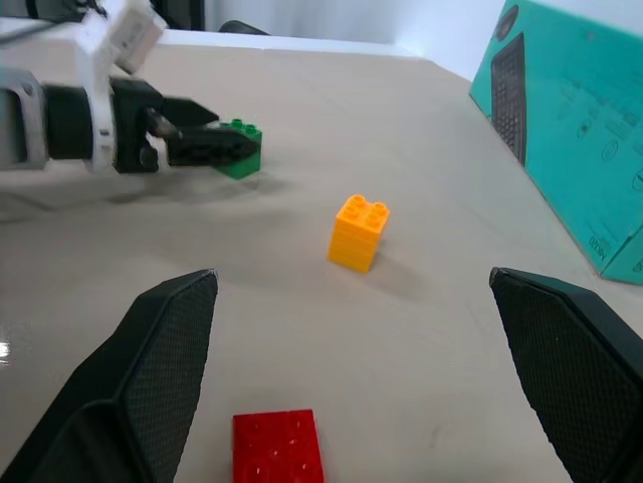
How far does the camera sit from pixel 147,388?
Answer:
62 millimeters from the camera.
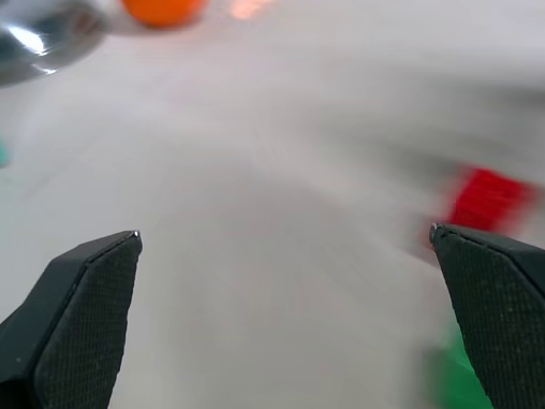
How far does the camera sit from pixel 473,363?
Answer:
85 millimeters from the camera.
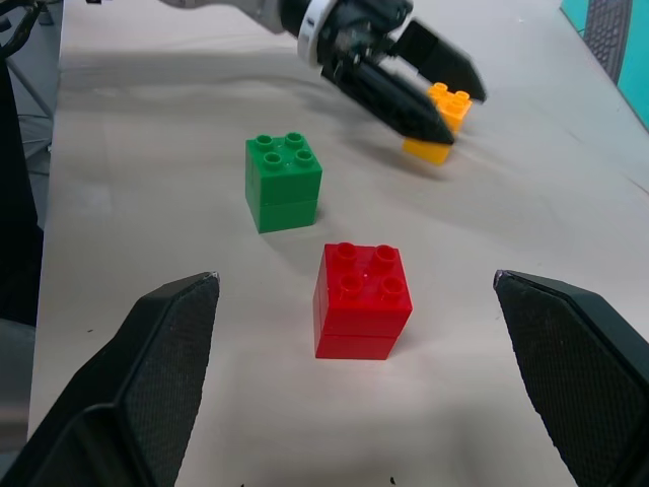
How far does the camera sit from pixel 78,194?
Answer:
202 millimeters from the camera.
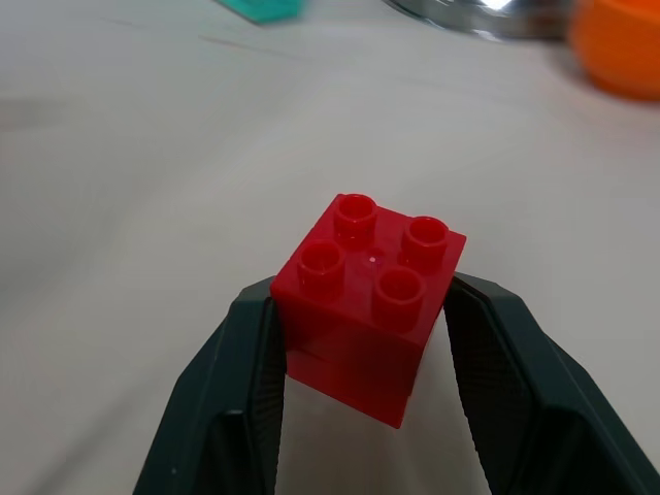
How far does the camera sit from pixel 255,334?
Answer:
71 millimeters from the camera.
